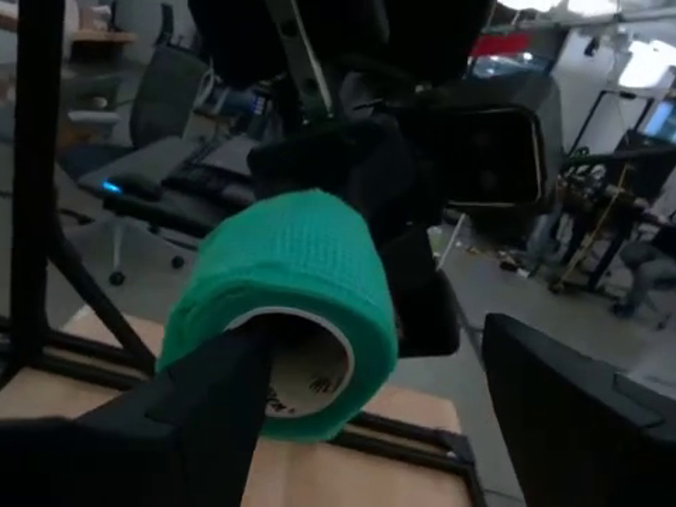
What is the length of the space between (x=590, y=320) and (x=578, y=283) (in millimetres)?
581

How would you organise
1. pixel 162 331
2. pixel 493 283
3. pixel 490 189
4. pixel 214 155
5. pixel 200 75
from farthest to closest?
pixel 493 283 > pixel 200 75 > pixel 214 155 > pixel 162 331 > pixel 490 189

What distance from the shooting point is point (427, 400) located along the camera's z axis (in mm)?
910

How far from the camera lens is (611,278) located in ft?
14.16

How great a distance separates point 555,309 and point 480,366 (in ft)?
5.12

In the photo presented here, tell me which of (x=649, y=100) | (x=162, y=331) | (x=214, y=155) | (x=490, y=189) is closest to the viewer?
(x=490, y=189)

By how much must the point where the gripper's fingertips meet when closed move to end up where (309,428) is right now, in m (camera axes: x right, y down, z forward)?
(-0.015, 0.025, 0.004)

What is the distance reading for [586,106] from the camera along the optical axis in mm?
4887

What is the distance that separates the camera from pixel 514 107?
182mm

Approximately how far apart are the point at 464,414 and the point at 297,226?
230.1cm

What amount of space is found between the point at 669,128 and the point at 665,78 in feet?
1.65

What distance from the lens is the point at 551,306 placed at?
3.83 metres

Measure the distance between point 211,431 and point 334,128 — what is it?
0.12 m

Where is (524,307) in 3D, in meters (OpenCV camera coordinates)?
(1.471, 0.428, 3.633)

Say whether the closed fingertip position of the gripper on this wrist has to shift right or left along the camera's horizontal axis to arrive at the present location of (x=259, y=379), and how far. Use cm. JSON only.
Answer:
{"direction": "left", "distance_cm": 2.4}

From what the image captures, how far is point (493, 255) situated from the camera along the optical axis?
4557 mm

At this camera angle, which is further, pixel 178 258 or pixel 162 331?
pixel 178 258

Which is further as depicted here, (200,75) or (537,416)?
(200,75)

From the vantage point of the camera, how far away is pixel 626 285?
4294mm

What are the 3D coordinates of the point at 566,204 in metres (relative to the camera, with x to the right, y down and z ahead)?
(2.158, -0.460, 4.351)

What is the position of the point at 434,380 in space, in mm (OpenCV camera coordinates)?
(495, 657, 2359)

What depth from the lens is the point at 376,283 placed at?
0.11 meters

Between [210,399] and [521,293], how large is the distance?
4.13 metres

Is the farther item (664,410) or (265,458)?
(265,458)

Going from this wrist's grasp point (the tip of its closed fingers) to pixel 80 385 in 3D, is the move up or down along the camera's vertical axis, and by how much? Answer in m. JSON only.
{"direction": "down", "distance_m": 0.182}

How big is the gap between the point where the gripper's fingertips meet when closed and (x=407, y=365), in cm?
240.3

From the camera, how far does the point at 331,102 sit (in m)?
0.18
